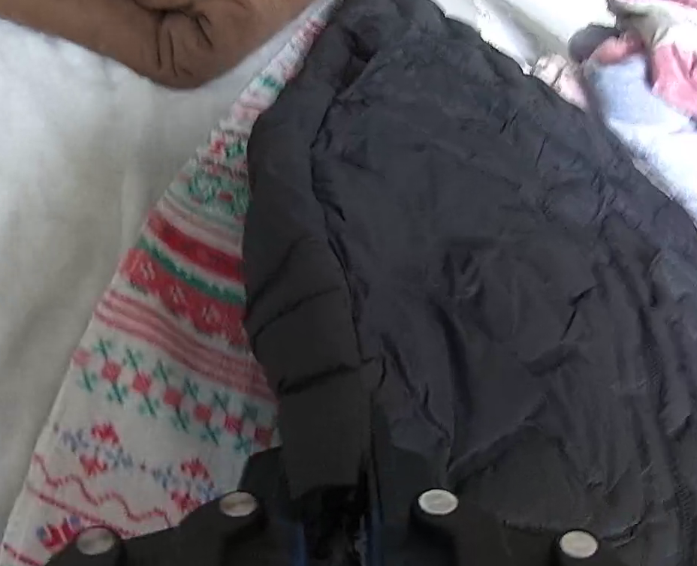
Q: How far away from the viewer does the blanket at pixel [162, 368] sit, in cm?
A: approximately 14.8 cm
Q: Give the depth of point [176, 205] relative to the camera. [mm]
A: approximately 187 mm
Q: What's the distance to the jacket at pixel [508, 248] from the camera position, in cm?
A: approximately 25.8 cm
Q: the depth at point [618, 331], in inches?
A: approximately 11.1 in
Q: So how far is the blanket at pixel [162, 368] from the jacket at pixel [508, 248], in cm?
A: approximately 19.7 cm
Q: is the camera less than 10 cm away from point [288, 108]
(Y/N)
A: N
